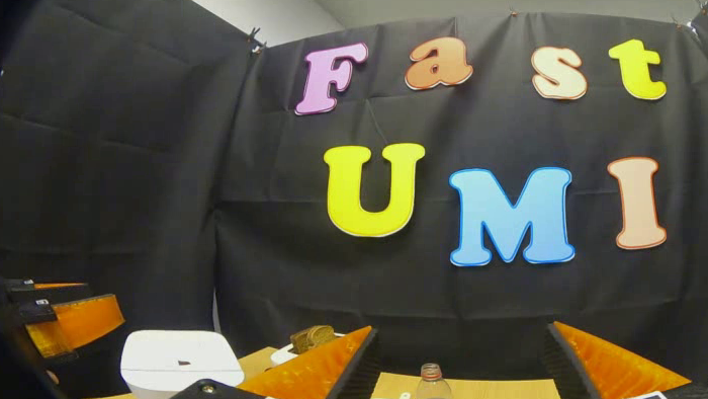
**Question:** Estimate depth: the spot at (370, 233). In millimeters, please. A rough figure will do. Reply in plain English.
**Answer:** I'd estimate 952mm.

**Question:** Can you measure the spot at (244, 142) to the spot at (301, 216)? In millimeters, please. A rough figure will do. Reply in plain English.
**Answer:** It comes to 408mm.

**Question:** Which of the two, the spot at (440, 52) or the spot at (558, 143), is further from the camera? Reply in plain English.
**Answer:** The spot at (440, 52) sits farther back.

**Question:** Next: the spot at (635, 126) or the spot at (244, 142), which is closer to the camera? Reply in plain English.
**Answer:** The closer one is the spot at (635, 126).

